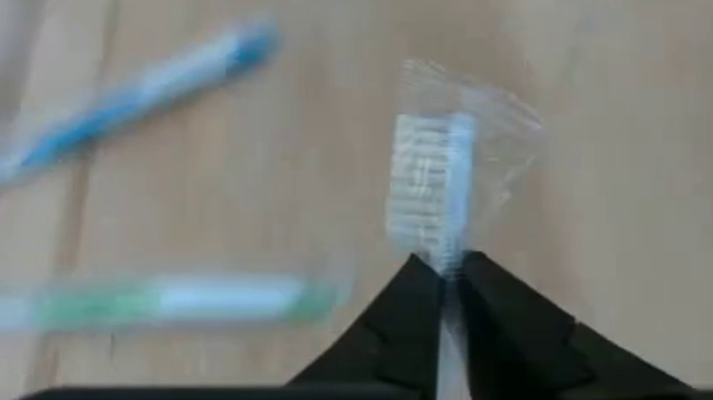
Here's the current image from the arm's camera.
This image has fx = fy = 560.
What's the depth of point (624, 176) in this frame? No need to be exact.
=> 17 centimetres.
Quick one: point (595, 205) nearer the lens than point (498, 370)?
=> Nope.
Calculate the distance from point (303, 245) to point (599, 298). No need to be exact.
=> 10 centimetres.
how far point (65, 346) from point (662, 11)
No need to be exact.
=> 25 centimetres.
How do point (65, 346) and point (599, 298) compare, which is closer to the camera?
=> Point (599, 298).
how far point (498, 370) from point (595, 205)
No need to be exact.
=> 11 centimetres.
